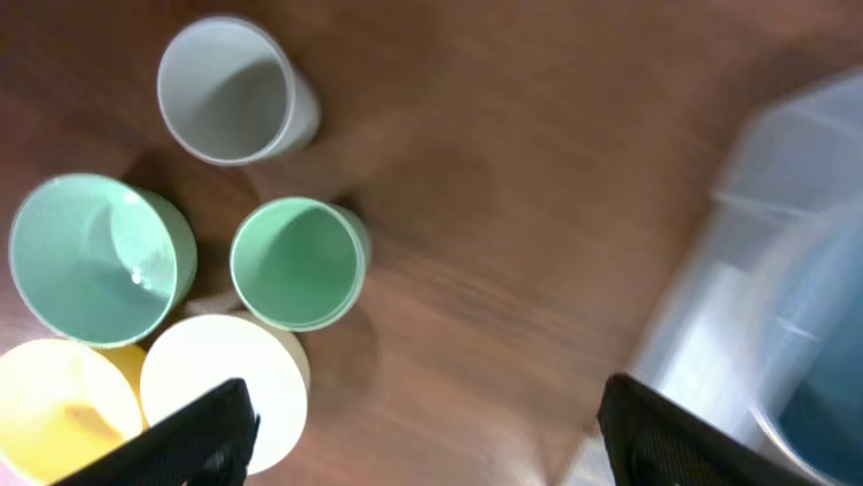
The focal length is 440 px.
### How far should the end effector advance along its axis to be level with the green cup near column 301, row 250?
A. 22.3 cm B. 93.2 cm C. 45.6 cm D. 10.9 cm
A

### Tell the distance of the fingers tips to the white cup near column 237, row 103.
A. 124.2 cm B. 60.3 cm C. 29.3 cm
C

### how far sideways is the green cup near column 301, row 250 from the tool tip
A. left: 9.8 cm B. right: 9.8 cm
A

